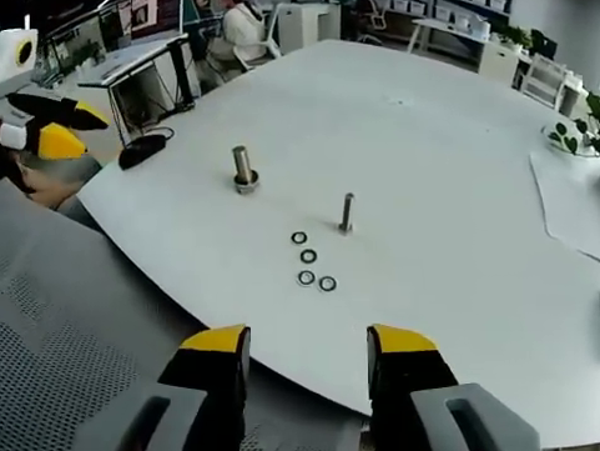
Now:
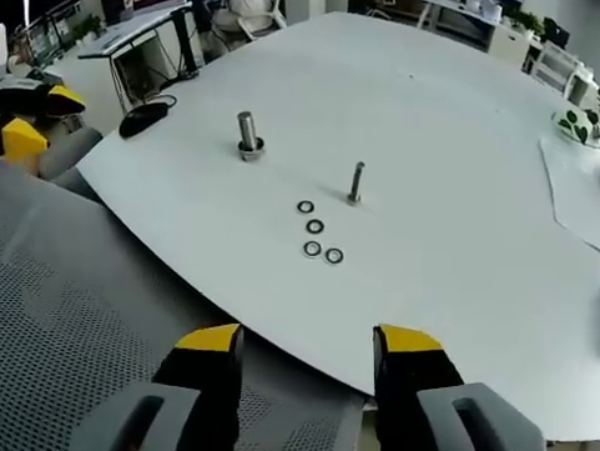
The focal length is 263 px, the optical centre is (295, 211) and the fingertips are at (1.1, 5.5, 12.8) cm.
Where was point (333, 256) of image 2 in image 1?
[326, 284]
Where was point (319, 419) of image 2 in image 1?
[317, 438]
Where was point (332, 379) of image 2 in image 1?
[329, 401]
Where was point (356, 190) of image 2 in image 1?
[347, 220]
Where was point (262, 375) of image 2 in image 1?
[259, 398]
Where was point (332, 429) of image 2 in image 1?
[329, 447]
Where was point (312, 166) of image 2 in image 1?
[305, 197]
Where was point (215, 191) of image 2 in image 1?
[211, 223]
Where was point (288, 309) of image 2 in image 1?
[283, 335]
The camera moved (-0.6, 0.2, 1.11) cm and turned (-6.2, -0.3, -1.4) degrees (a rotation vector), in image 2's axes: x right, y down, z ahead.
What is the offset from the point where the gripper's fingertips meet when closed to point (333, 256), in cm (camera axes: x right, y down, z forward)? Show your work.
Same point in image 1: (326, 284)
Lens distortion: small
Corrected for the turn = (326, 284) rotated by (6.2, 0.3, 1.4) degrees = (325, 255)
Shift in x = 325 - 333 = -8 px, too small to triangulate
Estimated depth ≈ 26.9 cm
Right of the camera = (x - centre x) · depth / focal length = (333 - 295) · 26.9 / 263 = 3.9 cm
Down from the camera = (y - centre y) · depth / focal length = (256 - 211) · 26.9 / 263 = 4.6 cm
From the fingertips = (right, down, depth) - fingertips = (3.9, 4.6, 26.9) - (1.1, 5.5, 12.8) = (2.8, -0.9, 14.1) cm
Would the fingertips close on that exact spot? no
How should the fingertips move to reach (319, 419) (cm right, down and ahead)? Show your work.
Same point in image 1: (317, 438)
Lens distortion: too large to triangulate
Estimated depth ≈ 16.8 cm
Right of the camera ≈ 2.0 cm
Down from the camera ≈ 17.2 cm
From the fingertips = (right, down, depth) - fingertips = (2.0, 17.2, 16.8) - (1.1, 5.5, 12.8) = (0.9, 11.7, 4.0) cm
Would the fingertips close on that exact spot? no
